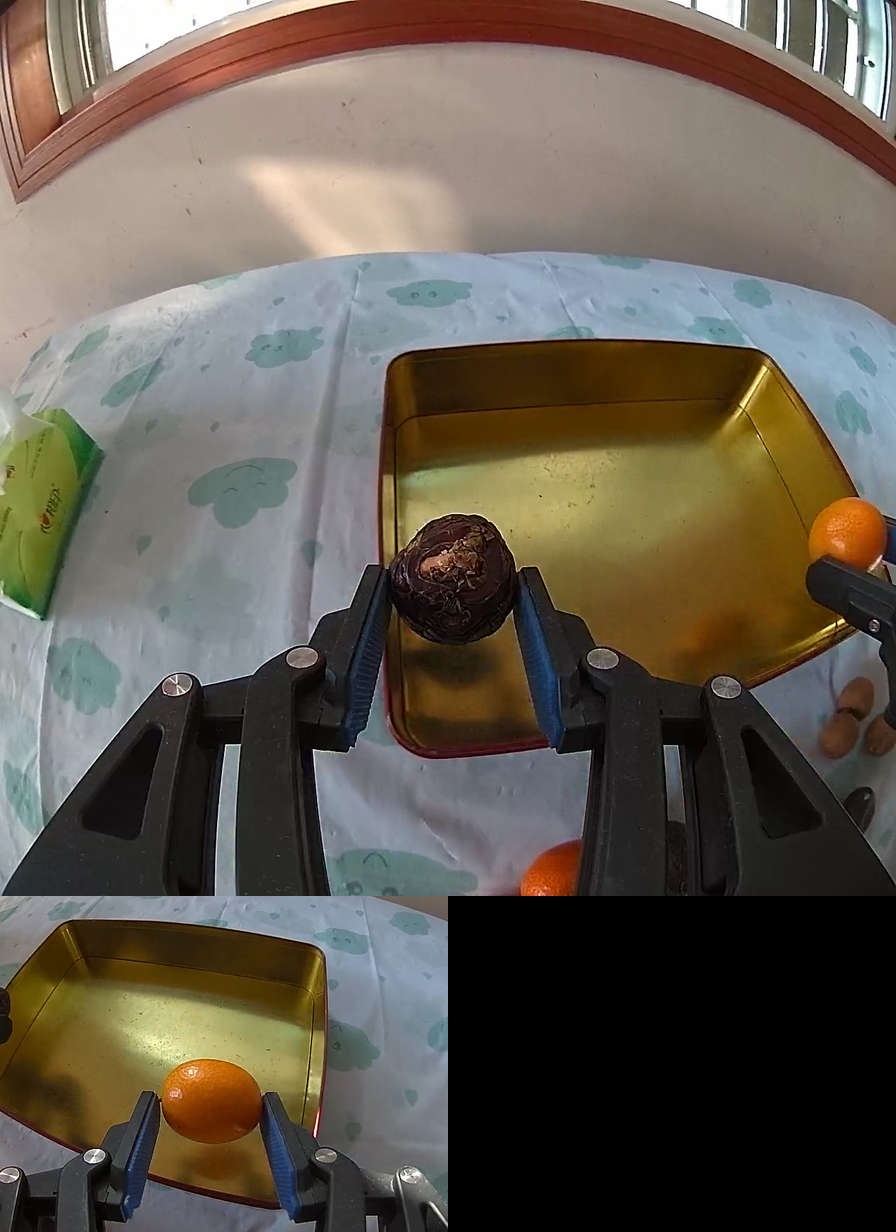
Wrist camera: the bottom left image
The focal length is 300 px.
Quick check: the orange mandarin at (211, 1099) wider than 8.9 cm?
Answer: No
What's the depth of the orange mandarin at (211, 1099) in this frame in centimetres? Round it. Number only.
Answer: 10
